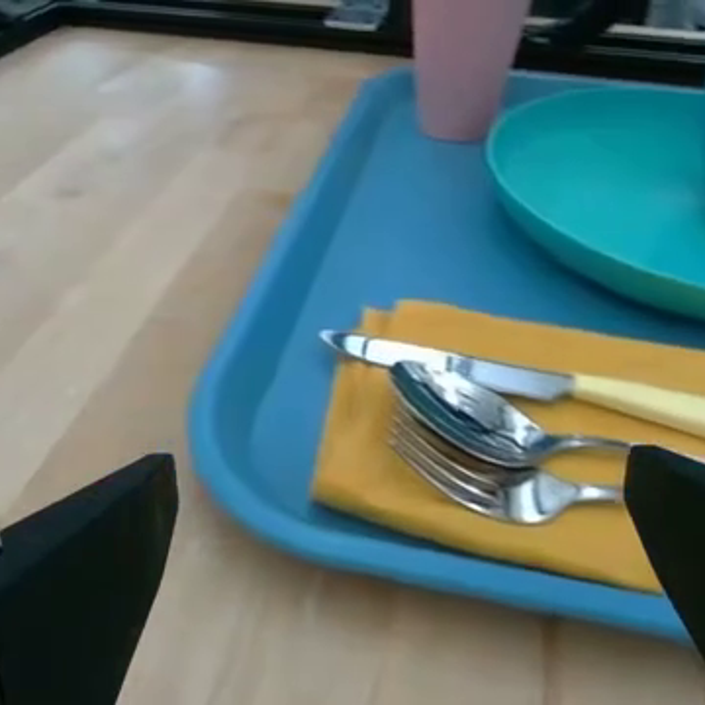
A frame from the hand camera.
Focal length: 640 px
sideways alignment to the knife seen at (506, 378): 6.0 centimeters right
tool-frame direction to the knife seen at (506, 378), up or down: down
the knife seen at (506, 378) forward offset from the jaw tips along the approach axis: 15.0 centimeters
